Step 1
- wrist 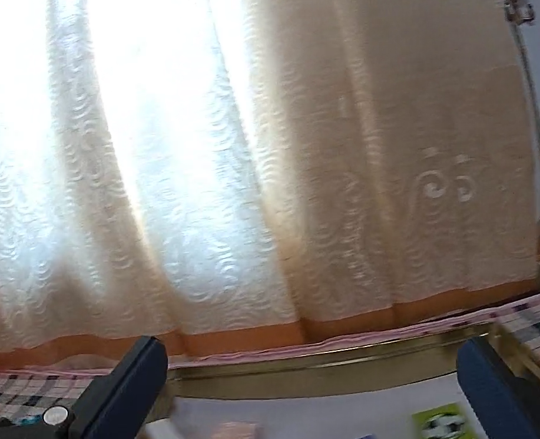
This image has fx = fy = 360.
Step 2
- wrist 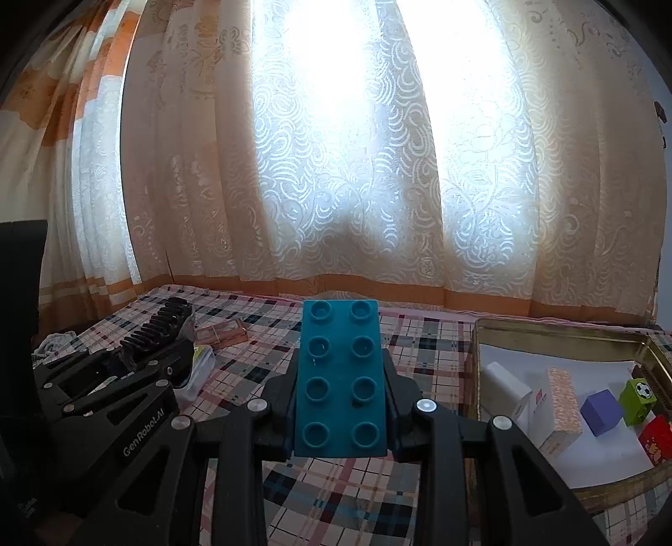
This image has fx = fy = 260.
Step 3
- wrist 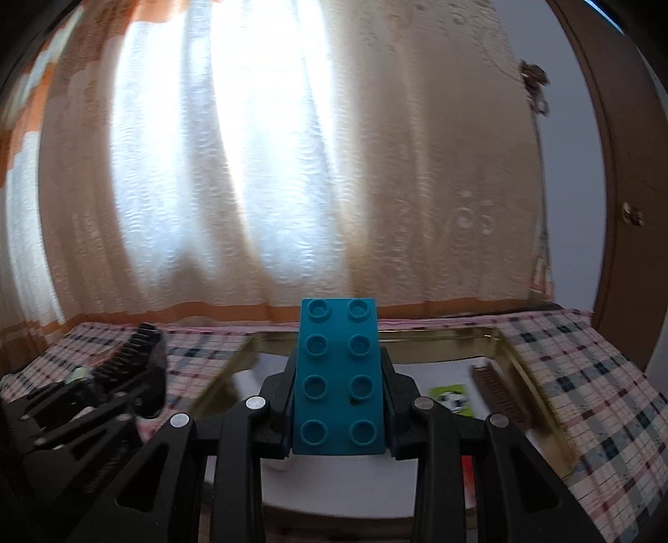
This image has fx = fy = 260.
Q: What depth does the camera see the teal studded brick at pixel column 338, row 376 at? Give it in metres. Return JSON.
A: {"estimate_m": 0.088}
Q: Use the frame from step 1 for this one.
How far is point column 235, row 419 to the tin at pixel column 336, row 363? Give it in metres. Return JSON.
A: {"estimate_m": 0.096}
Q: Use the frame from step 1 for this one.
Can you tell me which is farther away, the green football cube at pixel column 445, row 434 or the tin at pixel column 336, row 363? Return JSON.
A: {"estimate": "tin"}
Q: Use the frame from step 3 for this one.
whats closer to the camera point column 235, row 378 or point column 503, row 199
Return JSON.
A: {"estimate": "point column 235, row 378"}
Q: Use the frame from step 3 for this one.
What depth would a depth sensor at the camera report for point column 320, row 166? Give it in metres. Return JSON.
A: {"estimate_m": 0.311}
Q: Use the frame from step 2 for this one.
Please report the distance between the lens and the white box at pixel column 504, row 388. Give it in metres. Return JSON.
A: {"estimate_m": 0.162}
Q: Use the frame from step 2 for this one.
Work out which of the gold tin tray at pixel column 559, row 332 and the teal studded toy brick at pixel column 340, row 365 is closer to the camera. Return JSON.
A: {"estimate": "teal studded toy brick"}
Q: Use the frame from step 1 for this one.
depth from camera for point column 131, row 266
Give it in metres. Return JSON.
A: {"estimate_m": 0.385}
